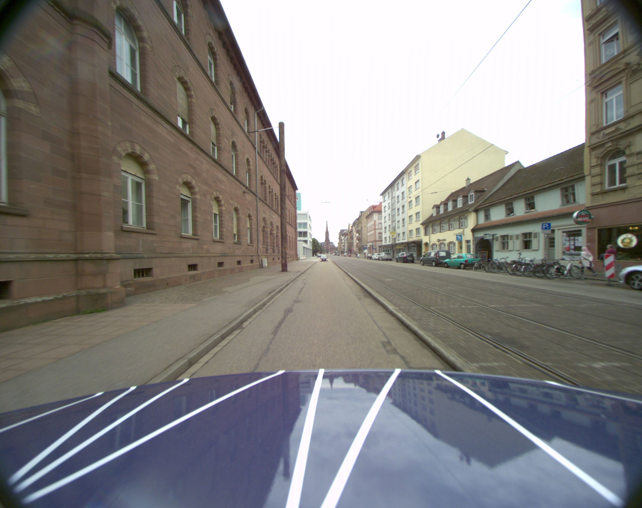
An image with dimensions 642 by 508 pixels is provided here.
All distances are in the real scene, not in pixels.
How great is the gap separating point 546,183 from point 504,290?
15.7m

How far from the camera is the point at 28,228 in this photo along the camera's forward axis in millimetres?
4762

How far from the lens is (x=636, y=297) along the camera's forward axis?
24.7 ft

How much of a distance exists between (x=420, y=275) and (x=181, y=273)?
13517mm

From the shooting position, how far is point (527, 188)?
1976 cm

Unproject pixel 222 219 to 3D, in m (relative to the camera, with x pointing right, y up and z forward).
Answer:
(-6.67, 2.44, 15.11)

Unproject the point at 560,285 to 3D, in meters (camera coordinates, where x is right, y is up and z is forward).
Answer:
(10.78, -1.31, 10.21)

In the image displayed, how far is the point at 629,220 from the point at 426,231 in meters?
25.1

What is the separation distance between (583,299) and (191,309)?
12493 millimetres

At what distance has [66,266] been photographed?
5.32 metres

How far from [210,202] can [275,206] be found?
17863 mm

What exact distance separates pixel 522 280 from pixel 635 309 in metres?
7.21

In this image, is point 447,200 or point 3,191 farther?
point 447,200

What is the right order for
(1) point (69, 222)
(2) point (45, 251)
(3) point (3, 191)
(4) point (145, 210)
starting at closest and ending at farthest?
(3) point (3, 191) → (2) point (45, 251) → (1) point (69, 222) → (4) point (145, 210)

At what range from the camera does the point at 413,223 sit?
4242 cm

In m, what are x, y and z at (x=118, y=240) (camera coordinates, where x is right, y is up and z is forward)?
(-6.76, 0.51, 7.48)

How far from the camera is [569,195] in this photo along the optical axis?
616 inches

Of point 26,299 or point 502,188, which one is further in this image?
point 502,188

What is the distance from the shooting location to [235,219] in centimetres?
1801

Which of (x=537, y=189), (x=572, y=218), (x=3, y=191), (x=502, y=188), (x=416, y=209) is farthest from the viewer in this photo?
(x=416, y=209)

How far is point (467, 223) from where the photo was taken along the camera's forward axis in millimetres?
26244

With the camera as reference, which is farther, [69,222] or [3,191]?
[69,222]

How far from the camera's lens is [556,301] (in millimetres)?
6633
